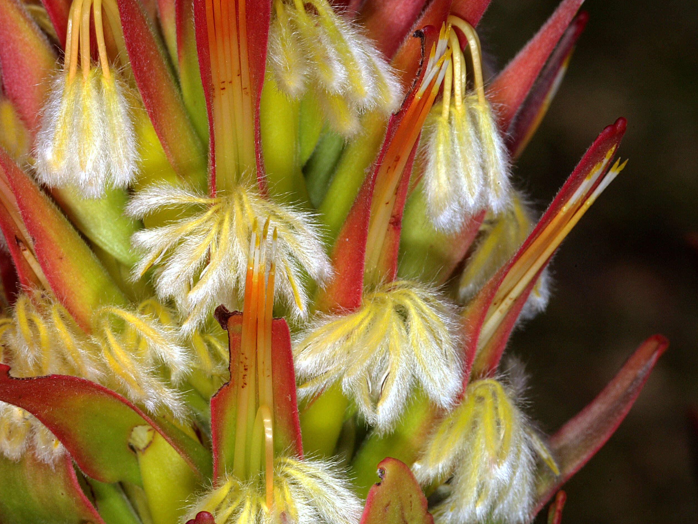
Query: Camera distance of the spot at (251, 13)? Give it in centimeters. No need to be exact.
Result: 15
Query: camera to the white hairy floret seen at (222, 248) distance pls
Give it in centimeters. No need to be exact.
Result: 15
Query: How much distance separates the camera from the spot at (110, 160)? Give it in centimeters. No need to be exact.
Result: 16
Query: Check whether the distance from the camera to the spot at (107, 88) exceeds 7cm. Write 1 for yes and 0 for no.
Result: 1
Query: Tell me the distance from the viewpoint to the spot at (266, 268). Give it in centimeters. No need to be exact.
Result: 15
